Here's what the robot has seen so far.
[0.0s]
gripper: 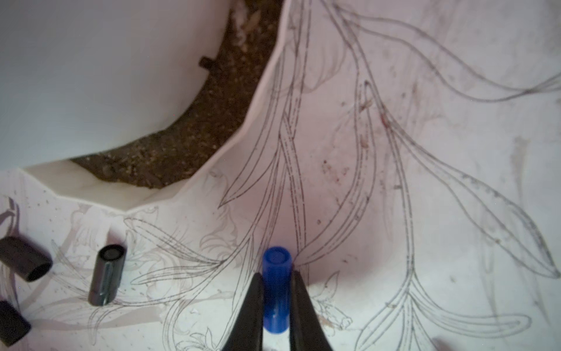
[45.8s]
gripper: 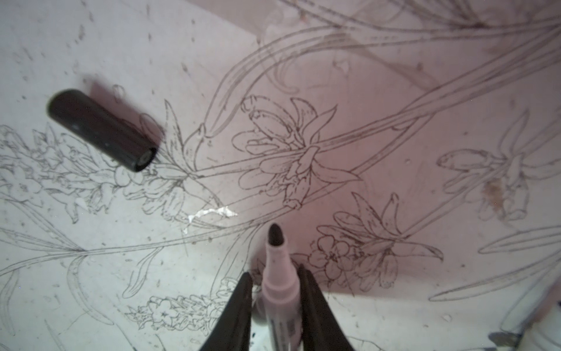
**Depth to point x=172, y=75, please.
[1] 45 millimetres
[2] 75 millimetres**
2

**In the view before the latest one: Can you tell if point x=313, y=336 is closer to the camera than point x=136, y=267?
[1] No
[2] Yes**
2

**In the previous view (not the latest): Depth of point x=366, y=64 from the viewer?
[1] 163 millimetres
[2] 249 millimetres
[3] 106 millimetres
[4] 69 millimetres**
4

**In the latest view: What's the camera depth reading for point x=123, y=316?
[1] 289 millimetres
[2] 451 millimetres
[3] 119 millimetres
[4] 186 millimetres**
3

